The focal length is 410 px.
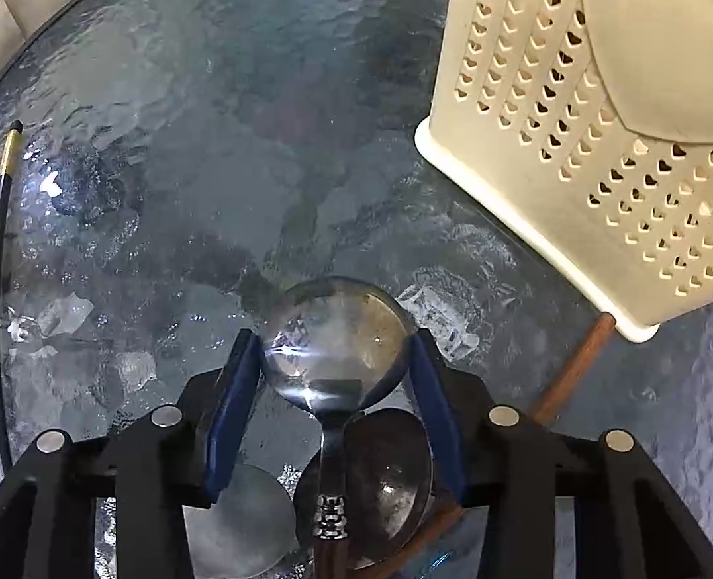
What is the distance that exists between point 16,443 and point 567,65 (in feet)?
0.70

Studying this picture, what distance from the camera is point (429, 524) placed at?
11.1 cm

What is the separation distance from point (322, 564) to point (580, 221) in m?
0.12

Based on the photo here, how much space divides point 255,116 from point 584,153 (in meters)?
0.13

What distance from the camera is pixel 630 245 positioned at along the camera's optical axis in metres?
0.10

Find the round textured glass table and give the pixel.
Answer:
(214, 85)

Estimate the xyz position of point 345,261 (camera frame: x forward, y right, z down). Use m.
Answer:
(0.140, -0.004, -0.010)

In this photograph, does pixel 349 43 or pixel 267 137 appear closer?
pixel 267 137

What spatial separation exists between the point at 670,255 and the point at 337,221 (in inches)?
4.49

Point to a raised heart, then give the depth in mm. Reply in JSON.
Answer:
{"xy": [663, 85], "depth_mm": 63}

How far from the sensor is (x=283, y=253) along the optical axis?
0.14 m

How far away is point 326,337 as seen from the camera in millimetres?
116

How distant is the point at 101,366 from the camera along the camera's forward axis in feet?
0.40

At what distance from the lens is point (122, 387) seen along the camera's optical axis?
11.9cm

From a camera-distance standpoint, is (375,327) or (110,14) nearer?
(375,327)

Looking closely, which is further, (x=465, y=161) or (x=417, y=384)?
(x=465, y=161)

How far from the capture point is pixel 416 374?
111mm

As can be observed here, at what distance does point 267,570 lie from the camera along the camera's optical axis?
0.324 ft

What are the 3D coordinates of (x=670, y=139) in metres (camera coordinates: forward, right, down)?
(0.071, 0.076, -0.032)

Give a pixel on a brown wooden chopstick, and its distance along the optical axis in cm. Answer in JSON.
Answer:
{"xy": [572, 368], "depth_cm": 13.0}
